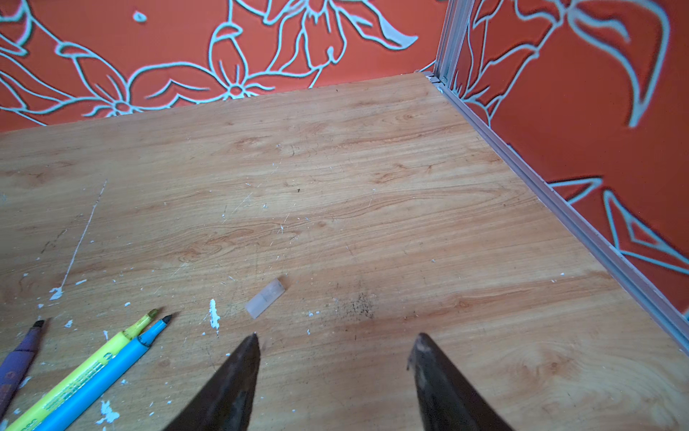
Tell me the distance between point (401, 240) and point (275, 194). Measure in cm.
16.8 cm
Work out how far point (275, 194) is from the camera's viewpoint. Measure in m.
0.318 m
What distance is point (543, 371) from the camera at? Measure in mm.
185 mm
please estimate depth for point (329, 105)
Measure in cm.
45.5 cm
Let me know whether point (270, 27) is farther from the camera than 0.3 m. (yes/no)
yes
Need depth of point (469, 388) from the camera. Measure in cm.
6.6 cm
